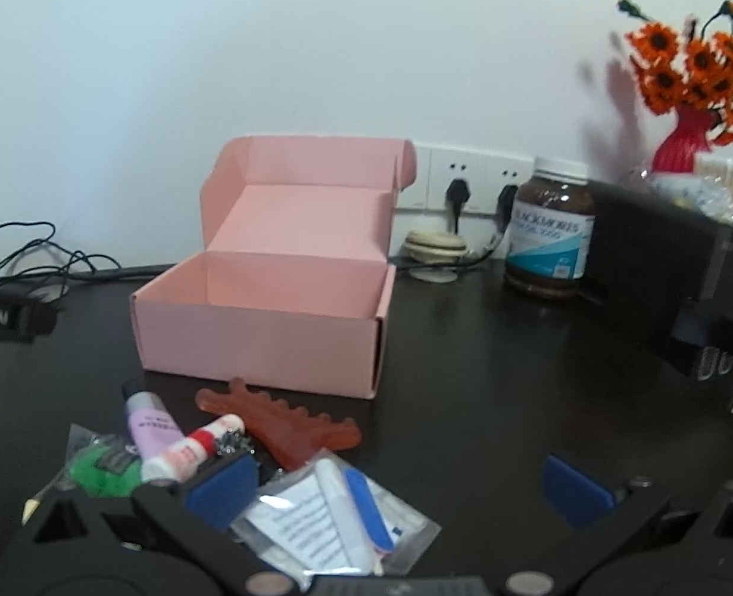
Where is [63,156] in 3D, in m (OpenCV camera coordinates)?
(-0.411, -0.204, 0.474)

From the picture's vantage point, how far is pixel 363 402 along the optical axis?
0.279 metres

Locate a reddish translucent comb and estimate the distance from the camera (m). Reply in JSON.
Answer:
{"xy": [281, 421], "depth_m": 0.231}

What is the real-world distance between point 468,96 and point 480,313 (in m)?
0.334

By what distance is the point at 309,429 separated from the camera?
0.226 m

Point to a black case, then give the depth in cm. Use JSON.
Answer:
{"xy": [685, 264], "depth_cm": 37.5}

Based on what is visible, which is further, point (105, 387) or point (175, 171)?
point (175, 171)

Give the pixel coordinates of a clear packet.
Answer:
[334,517]

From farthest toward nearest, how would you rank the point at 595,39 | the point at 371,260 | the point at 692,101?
the point at 595,39
the point at 692,101
the point at 371,260

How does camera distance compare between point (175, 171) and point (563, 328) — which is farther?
point (175, 171)

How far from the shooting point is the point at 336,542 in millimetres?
144

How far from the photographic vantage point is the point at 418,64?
54.3 centimetres

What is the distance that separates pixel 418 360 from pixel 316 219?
6.53 inches

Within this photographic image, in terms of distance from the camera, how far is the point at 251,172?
0.447 meters

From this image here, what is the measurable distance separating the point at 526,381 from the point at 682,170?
482mm

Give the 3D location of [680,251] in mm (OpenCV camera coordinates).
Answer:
(330, -59, 380)

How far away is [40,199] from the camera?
0.482 m

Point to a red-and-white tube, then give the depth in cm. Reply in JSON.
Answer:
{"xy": [195, 448], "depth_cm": 17.8}

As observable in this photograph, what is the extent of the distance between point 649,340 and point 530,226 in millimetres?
189

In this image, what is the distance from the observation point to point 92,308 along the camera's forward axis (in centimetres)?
40.1

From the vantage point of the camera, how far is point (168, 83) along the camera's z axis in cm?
48.2

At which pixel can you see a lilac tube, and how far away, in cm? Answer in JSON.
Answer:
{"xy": [149, 421], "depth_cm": 20.3}
